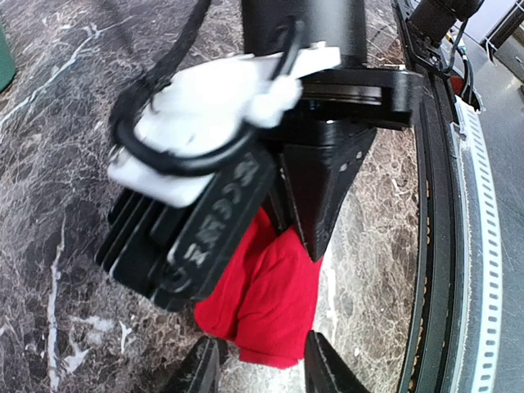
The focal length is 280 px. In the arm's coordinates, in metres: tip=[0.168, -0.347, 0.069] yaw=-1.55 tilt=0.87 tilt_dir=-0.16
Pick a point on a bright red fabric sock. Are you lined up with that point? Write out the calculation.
Bright red fabric sock: at (260, 306)
Where the gripper would land if lowered vertically: (244, 338)
Error right in the image: about 0.007 m
Error up in the image: about 0.016 m
Image right, in the arm's axes = (cos(yaw), sin(yaw)) = (cos(-1.55), sin(-1.55)) = (0.021, -1.000)
Image up, in the arm's axes = (-sin(yaw), cos(yaw)) = (1.000, 0.021)
Move = error right * image right + error up * image up = 0.007 * (0.021, -1.000) + 0.016 * (1.000, 0.021) = (0.016, -0.007) m
Goal = tip + move = (0.168, -0.347) + (0.016, -0.007) = (0.184, -0.354) m
Length of the move = sqrt(0.016^2 + (-0.007)^2) = 0.017 m
Lined up (within 0.02 m)? 0.017 < 0.02, so yes
